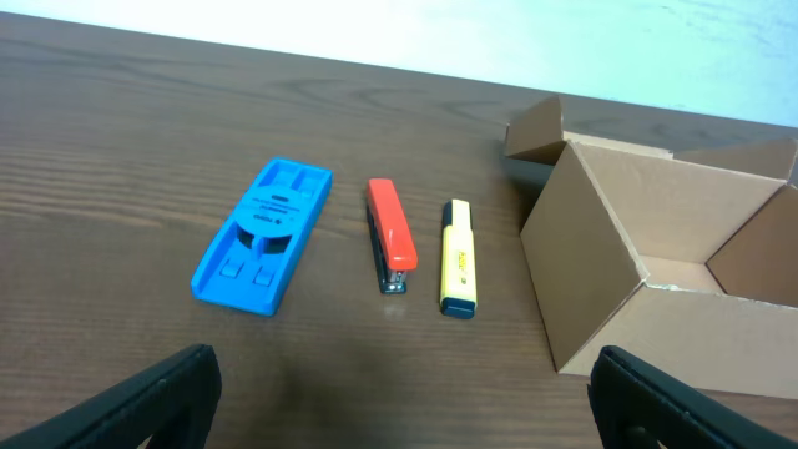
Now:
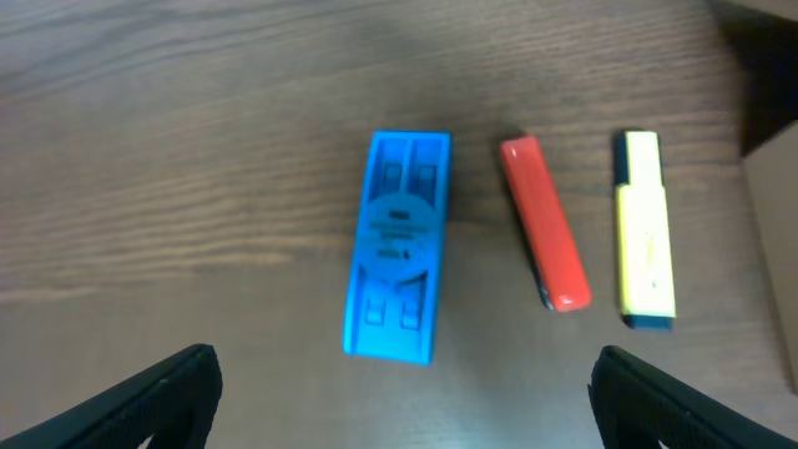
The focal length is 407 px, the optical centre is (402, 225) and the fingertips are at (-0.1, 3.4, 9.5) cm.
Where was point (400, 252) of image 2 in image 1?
[273, 219]
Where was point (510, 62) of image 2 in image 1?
[383, 158]
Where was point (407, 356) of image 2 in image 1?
[251, 305]
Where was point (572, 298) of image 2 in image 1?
[403, 258]
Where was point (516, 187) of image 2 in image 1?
[374, 199]
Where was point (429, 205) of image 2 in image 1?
[306, 199]
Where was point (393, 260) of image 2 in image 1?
[265, 222]
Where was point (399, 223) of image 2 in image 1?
[278, 203]
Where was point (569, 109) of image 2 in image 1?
[418, 188]
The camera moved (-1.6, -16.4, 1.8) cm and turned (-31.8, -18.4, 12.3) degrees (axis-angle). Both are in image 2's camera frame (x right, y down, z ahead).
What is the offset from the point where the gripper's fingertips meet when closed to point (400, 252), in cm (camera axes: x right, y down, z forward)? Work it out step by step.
In image 1: (273, 219)
Lens distortion: small
Corrected for the turn = (273, 219) rotated by (31.8, 18.4, -12.3) degrees = (376, -10)
Shift in y = -10 − 252 = -262 px
Pixels from centre = -10 − 225 = -235 px
Depth = (focal length × move down − pixels from centre × move ahead) / shift = (407 × (-16.4) − (-235) × 1.8) / (-262) = (-6674.8 − (-423)) / (-262) = -6251.8 / (-262) = 23.9 cm
Right of the camera = (x − centre x) × depth / focal length = (400 − 402) × 23.9 / 407 = -0.1 cm
Down from the camera = (y − centre y) × depth / focal length = (252 − 225) × 23.9 / 407 = 1.6 cm
From the fingertips = (right, down, depth) − fingertips = (-0.1, 1.6, 23.9) − (-0.1, 3.4, 9.5) = (0.0, -1.8, 14.4) cm
If I closed now, would that point be between the fingertips? no
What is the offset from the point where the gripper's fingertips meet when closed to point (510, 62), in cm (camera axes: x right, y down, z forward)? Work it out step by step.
In image 1: (383, 158)
Lens distortion: small
Corrected for the turn = (383, 158) rotated by (31.8, 18.4, -12.3) degrees = (484, -148)
Shift in y = -148 − 62 = -210 px
Pixels from centre = -148 − 225 = -373 px
Depth = (focal length × move down − pixels from centre × move ahead) / shift = (407 × (-16.4) − (-373) × 1.8) / (-210) = (-6674.8 − (-671.4)) / (-210) = -6003.4 / (-210) = 28.6 cm
Right of the camera = (x − centre x) × depth / focal length = (510 − 402) × 28.6 / 407 = 7.6 cm
Down from the camera = (y − centre y) × depth / focal length = (62 − 225) × 28.6 / 407 = -11.5 cm
From the fingertips = (right, down, depth) − fingertips = (7.6, -11.5, 28.6) − (-0.1, 3.4, 9.5) = (7.7, -14.9, 19.1) cm
If I closed now, would that point be between the fingertips? no
